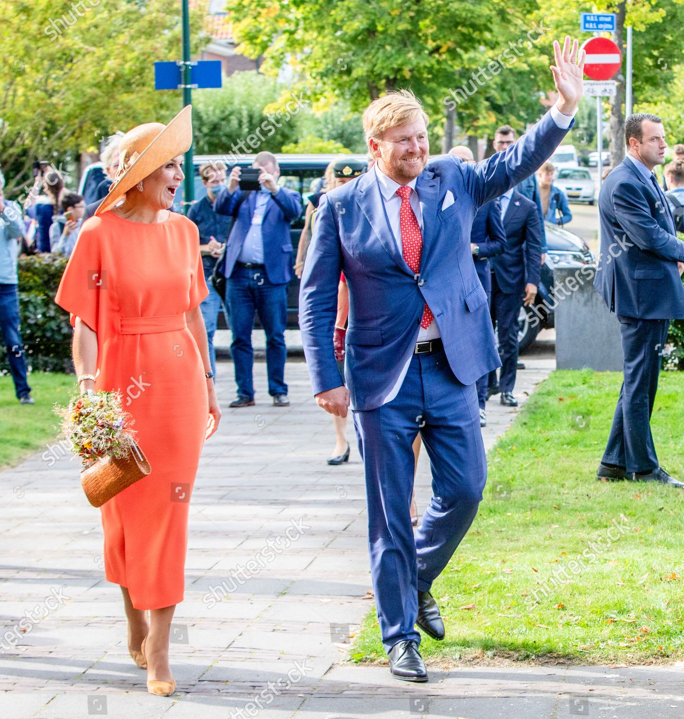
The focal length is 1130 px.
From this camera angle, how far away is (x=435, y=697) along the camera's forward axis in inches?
159

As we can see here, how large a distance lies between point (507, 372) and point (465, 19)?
15.0 metres

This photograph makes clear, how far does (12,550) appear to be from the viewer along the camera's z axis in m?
6.25

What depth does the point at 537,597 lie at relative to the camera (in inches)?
193

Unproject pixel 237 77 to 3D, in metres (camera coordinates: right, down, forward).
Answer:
(-4.09, -11.03, 44.19)

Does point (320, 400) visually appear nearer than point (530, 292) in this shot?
Yes

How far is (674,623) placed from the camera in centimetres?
452

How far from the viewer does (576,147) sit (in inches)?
3007

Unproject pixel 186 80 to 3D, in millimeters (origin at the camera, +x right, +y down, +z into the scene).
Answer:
(-1635, -2929, 11852)

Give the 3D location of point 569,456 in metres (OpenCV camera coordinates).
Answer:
(1.58, 0.67, 7.86)

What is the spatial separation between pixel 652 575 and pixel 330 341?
1917mm

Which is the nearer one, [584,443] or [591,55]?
[584,443]

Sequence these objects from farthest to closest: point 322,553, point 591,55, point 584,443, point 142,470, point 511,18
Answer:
point 511,18 → point 591,55 → point 584,443 → point 322,553 → point 142,470

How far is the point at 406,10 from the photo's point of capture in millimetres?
23281

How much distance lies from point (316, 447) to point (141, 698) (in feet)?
15.2

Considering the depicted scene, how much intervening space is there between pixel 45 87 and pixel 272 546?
68.2 ft

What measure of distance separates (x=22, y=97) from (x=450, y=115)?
34.9ft

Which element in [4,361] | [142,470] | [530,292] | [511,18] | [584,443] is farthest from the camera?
[511,18]

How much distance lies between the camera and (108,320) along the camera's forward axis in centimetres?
436

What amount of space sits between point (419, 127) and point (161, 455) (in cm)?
157

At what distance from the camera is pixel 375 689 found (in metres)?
4.16

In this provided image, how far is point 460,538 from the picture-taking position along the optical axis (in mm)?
4539
